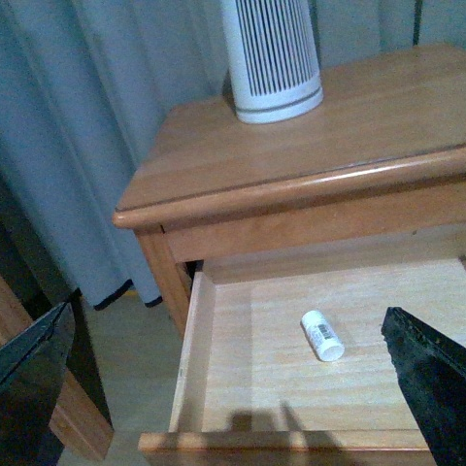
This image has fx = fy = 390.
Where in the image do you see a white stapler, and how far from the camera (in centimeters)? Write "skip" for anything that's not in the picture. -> skip
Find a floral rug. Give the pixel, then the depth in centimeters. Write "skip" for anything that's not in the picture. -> skip
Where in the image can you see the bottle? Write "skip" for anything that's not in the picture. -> (321, 337)
